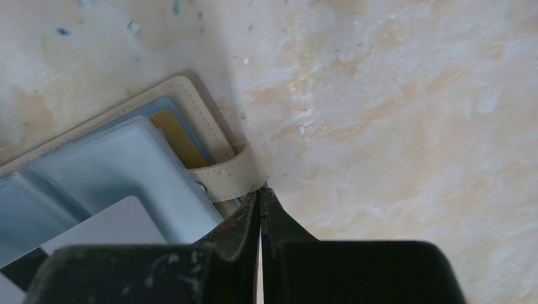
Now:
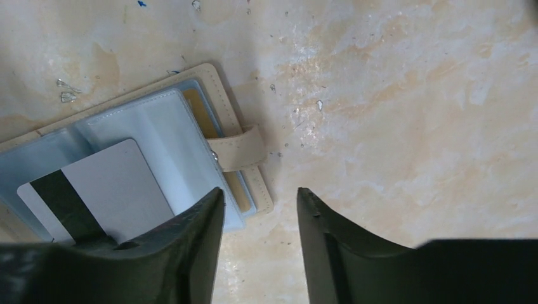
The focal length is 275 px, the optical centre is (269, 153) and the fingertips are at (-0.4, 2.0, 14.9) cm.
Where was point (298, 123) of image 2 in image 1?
[278, 152]
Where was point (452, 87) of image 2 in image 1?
[457, 96]
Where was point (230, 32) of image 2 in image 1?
[182, 57]
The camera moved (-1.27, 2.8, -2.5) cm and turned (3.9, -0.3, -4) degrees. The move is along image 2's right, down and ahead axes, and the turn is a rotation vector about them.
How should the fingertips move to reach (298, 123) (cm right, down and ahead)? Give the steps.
Same point in image 1: (278, 152)
Lens distortion: small
Without the rotation = (278, 152) rotated by (-3.9, 0.3, 4) degrees = (279, 171)
Shift in y = 171 − 123 = 48 px
Pixels from centre = 171 − 153 = 18 px
Depth = (focal length × move down − pixels from centre × move ahead) / shift = (275 × 2.8 − 18 × (-2.5)) / 48 = (770 − (-45)) / 48 = 815 / 48 = 17.0 cm
Right of the camera = (x − centre x) × depth / focal length = (298 − 269) × 17.0 / 275 = 1.8 cm
Down from the camera = (y − centre y) × depth / focal length = (123 − 153) × 17.0 / 275 = -1.9 cm
Offset = (right, down, depth) − fingertips = (1.8, -1.9, 17.0) − (-0.4, 2.0, 14.9) = (2.2, -3.9, 2.1) cm
If I closed now, would that point be between the fingertips? no
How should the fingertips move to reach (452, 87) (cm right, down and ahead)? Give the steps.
Same point in image 1: (457, 96)
Lens distortion: small
Without the rotation = (457, 96) rotated by (-3.9, 0.3, 4) degrees = (460, 128)
Shift in y = 128 − 87 = 41 px
Pixels from centre = 128 − 153 = -25 px
Depth = (focal length × move down − pixels from centre × move ahead) / shift = (275 × 2.8 − (-25) × (-2.5)) / 41 = (770 − 62.5) / 41 = 707.5 / 41 = 17.3 cm
Right of the camera = (x − centre x) × depth / focal length = (452 − 269) × 17.3 / 275 = 11.5 cm
Down from the camera = (y − centre y) × depth / focal length = (87 − 153) × 17.3 / 275 = -4.2 cm
Offset = (right, down, depth) − fingertips = (11.5, -4.2, 17.3) − (-0.4, 2.0, 14.9) = (11.9, -6.2, 2.4) cm
If I closed now, would that point be between the fingertips? no
